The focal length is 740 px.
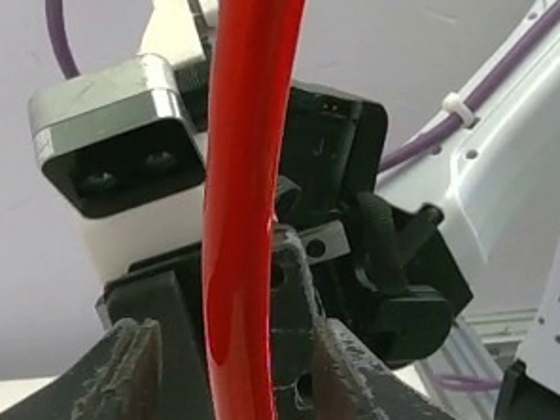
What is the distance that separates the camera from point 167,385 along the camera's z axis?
0.662 ft

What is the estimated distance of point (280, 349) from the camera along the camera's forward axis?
0.204 meters

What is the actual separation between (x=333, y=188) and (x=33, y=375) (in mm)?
640

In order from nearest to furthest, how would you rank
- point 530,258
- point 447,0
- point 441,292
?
1. point 441,292
2. point 447,0
3. point 530,258

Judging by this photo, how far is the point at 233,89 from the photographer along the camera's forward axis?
4.15 inches

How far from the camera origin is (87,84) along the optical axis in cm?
20.0

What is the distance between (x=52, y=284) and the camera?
78.4 cm

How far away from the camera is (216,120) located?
0.357 feet

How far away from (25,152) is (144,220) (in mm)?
557

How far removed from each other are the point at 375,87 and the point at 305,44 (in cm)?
8.4

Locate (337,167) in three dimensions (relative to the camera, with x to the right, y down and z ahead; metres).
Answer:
(0.022, -0.016, 0.293)

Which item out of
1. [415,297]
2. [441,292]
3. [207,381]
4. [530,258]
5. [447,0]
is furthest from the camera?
[530,258]

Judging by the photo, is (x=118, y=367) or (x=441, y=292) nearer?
(x=118, y=367)

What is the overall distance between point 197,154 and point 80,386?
0.111 metres

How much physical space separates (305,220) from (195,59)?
106 millimetres

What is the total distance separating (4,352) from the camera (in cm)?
80.8

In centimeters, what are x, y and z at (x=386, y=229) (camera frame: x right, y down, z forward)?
(4.5, 0.9, 31.7)

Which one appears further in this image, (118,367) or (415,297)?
(415,297)

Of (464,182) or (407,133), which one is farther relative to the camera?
(407,133)

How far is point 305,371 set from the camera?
8.09 inches

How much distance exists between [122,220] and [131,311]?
0.087ft

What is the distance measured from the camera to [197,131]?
0.673 ft

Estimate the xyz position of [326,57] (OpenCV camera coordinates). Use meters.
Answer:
(0.044, -0.147, 0.733)
